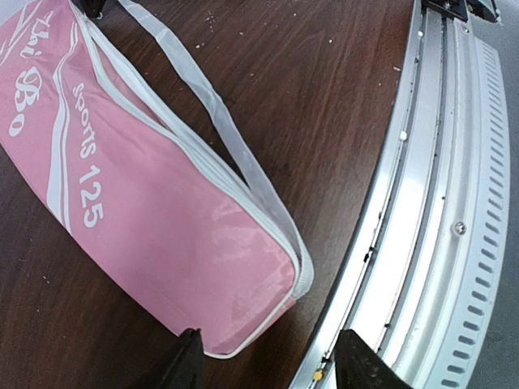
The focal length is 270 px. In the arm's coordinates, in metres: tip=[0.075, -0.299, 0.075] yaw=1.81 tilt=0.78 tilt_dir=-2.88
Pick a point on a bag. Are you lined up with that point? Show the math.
Bag: pixel (204, 246)
Where the gripper would land, going straight down: (271, 327)
Gap right in the picture ≈ -0.040 m
Gap up in the picture ≈ 0.048 m
Picture right, in the arm's axes = (cos(yaw), sin(yaw)) = (cos(1.81), sin(1.81)) = (-0.237, 0.972)
Picture up, in the arm's axes = (-sin(yaw), cos(yaw)) = (-0.972, -0.237)
Move = gap right * picture right + gap up * picture up = -0.040 * (-0.237, 0.972) + 0.048 * (-0.972, -0.237) = (-0.037, -0.050) m
Goal = tip + move = (0.075, -0.299) + (-0.037, -0.050) = (0.038, -0.349) m
Length of the move = sqrt((-0.037)^2 + (-0.050)^2) = 0.062 m
Lined up (within 0.02 m)? 0.062 >= 0.02, so no
